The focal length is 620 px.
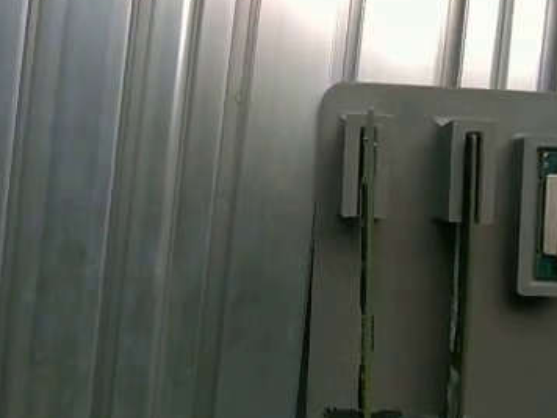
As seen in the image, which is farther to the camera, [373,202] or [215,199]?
[215,199]

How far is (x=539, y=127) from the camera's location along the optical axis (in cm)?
22.4

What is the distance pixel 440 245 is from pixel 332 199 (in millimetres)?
44

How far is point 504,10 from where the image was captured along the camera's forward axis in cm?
23.2

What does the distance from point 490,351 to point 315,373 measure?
67 mm

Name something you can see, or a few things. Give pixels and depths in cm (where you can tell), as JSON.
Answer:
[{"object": "slatted metal table", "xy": [71, 285], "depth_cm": 24.5}, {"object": "ram", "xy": [370, 268]}]

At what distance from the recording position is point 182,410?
24.3 cm

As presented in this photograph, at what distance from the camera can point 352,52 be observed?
23.7cm

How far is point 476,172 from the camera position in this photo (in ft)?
0.674

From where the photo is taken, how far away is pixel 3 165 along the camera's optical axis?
246mm

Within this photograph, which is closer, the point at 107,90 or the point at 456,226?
the point at 456,226

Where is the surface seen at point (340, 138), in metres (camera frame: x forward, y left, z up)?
(0.231, -0.024, 0.027)

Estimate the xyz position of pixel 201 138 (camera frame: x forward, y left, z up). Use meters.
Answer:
(0.241, 0.029, 0.027)

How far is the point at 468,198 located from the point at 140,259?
0.126 meters

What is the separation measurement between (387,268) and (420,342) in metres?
0.030

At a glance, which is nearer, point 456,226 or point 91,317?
point 456,226

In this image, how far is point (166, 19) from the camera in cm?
24.1

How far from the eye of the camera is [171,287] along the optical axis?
0.243 meters
